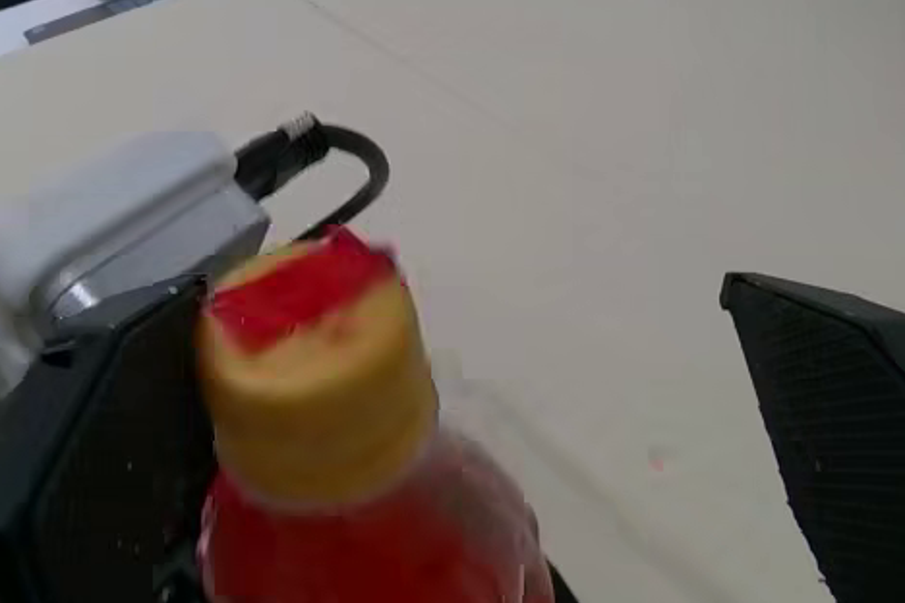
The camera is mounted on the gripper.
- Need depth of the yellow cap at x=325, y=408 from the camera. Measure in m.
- About 0.086 metres
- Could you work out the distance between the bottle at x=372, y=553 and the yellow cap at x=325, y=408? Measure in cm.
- About 2.5 centimetres
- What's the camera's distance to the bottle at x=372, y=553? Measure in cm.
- About 9.9 centimetres
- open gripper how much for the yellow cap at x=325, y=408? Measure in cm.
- About 2.6 centimetres
